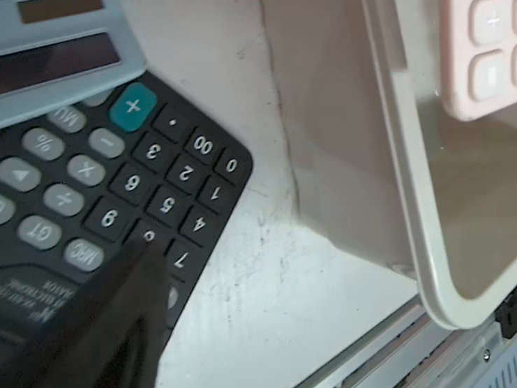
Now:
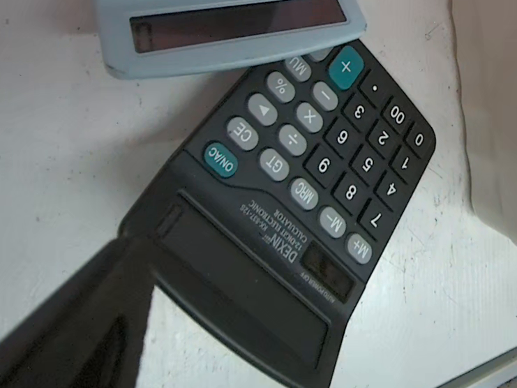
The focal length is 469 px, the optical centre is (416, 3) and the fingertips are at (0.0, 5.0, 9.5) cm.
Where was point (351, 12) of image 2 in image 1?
[126, 50]
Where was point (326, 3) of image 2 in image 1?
[94, 43]
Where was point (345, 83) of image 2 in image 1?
[133, 124]
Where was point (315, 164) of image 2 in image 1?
[96, 219]
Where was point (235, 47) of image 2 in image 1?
out of view
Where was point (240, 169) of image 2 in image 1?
out of view
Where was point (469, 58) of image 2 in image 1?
[285, 74]
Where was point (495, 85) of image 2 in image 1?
[307, 102]
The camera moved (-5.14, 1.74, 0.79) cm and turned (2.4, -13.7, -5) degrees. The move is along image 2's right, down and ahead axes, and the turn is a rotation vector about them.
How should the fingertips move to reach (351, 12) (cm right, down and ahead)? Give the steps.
Match in image 1: (126, 50)
Lens distortion: small
Without the rotation = (126, 50) rotated by (-2.4, 13.7, 5) degrees = (259, 46)
Parallax in x = 259 - 351 = -92 px
Pixels from centre = 259 - 416 = -157 px
Depth = (focal length · move right - pixels from centre · move ahead) / parallax = (469 · (-5.14) - (-157) · 0.79) / (-92) = (-2410.66 - (-124.03)) / (-92) = -2286.63 / (-92) = 24.9 cm
Right of the camera = (x - centre x) · depth / focal length = (351 - 416) · 24.9 / 469 = -3.5 cm
Down from the camera = (y - centre y) · depth / focal length = (12 - 3) · 24.9 / 469 = 0.5 cm
Offset = (right, down, depth) - fingertips = (-3.5, 0.5, 24.9) - (0.0, 5.0, 9.5) = (-3.5, -4.5, 15.4) cm
Between the fingers? no
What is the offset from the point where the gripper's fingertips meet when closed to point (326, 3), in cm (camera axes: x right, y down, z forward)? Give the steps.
Match in image 1: (94, 43)
Lens distortion: small
Without the rotation = (94, 43) rotated by (-2.4, 13.7, 5) degrees = (235, 37)
Parallax in x = 235 - 326 = -91 px
Pixels from centre = 235 - 416 = -181 px
Depth = (focal length · move right - pixels from centre · move ahead) / parallax = (469 · (-5.14) - (-181) · 0.79) / (-91) = (-2410.66 - (-142.99)) / (-91) = -2267.67 / (-91) = 24.9 cm
Right of the camera = (x - centre x) · depth / focal length = (326 - 416) · 24.9 / 469 = -4.8 cm
Down from the camera = (y - centre y) · depth / focal length = (3 - 3) · 24.9 / 469 = 0.0 cm
Offset = (right, down, depth) - fingertips = (-4.8, 0.0, 24.9) - (0.0, 5.0, 9.5) = (-4.8, -5.0, 15.4) cm
Between the fingers? no
